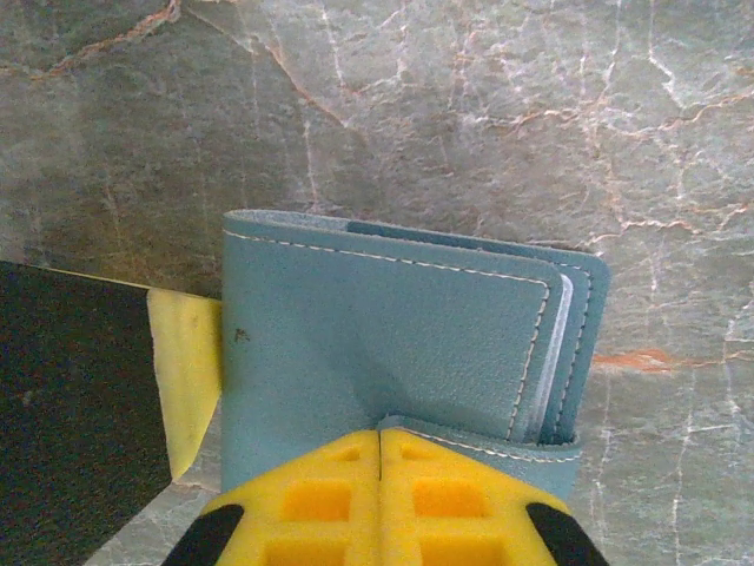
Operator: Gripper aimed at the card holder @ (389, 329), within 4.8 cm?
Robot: Yes
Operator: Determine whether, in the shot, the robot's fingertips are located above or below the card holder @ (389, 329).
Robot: Below
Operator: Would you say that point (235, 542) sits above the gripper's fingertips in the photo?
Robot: No
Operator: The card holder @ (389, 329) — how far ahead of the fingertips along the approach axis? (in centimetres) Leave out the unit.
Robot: 1
